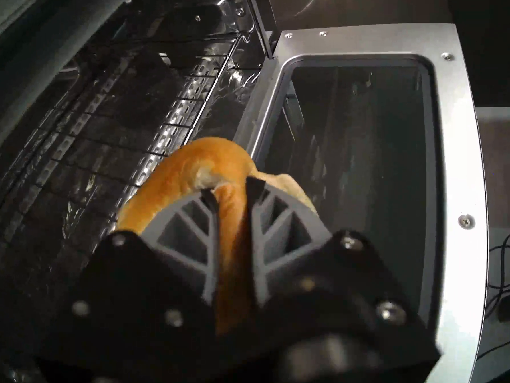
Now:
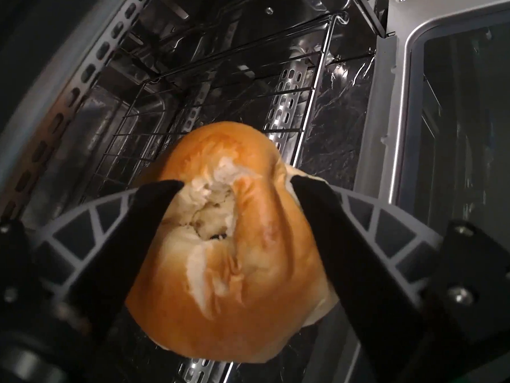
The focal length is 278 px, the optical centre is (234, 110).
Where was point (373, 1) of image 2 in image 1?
[270, 32]
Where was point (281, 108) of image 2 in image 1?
[189, 92]
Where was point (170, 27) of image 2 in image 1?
hidden
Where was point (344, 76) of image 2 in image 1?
[238, 79]
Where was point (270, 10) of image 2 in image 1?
[198, 18]
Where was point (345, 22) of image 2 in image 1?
[247, 41]
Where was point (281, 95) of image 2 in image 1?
[190, 83]
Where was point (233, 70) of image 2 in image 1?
[153, 56]
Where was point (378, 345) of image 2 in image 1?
on the gripper
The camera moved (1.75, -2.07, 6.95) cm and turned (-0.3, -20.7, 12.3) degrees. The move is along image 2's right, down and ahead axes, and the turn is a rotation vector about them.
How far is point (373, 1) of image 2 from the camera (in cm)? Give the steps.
Same point in image 1: (270, 32)
Lens distortion: too large to triangulate
Depth ≈ 20.7 cm
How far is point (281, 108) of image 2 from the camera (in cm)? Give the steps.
Same point in image 1: (189, 92)
Lens distortion: small
With the camera's turn undone = (189, 92) rotated by (0.3, 20.7, -12.3) degrees = (287, 90)
Shift in y = 90 - 108 = -18 px
Pixels from centre = 90 - 110 = -20 px
Depth = (focal length * move down - pixels from centre * move ahead) / shift = (278 * (-2.07) - (-20) * 6.95) / (-18) = (-575.46 - (-139)) / (-18) = -436.46 / (-18) = 24.2 cm
